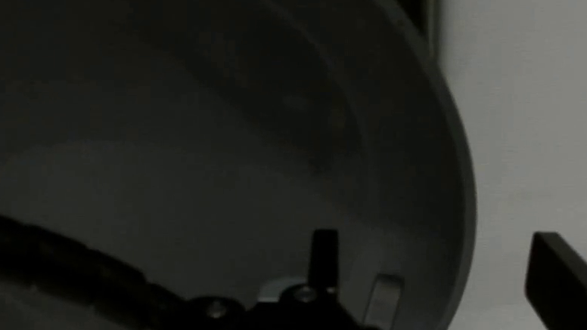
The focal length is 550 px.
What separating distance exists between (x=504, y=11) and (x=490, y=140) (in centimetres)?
5.2

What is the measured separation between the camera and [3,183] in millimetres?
199

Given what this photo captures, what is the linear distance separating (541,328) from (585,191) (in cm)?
8.2

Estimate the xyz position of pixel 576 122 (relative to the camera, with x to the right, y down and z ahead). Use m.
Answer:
(0.116, -0.018, 0.223)

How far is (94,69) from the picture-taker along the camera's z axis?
0.186 meters

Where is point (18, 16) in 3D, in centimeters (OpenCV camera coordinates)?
(-8.3, -4.5, 18.0)

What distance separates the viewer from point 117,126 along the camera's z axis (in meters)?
0.193

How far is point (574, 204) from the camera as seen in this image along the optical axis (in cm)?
24.0

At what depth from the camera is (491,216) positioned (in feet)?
0.801

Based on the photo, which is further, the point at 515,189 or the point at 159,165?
the point at 515,189

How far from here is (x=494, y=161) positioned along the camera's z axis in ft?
0.762

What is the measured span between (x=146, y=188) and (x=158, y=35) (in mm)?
53

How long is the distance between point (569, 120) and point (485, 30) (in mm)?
54

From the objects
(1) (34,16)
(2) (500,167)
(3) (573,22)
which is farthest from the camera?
(2) (500,167)

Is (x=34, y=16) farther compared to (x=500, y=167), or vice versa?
(x=500, y=167)

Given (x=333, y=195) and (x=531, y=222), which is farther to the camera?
(x=531, y=222)

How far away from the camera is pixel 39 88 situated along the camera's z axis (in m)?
0.189

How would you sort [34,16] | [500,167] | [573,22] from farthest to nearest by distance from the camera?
[500,167] → [573,22] → [34,16]

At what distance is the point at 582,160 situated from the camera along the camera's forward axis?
23.0 cm

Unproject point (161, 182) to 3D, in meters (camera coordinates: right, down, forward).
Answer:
(-0.046, 0.006, 0.198)

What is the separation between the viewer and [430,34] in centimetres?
21.0

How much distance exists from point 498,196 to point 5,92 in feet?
0.633
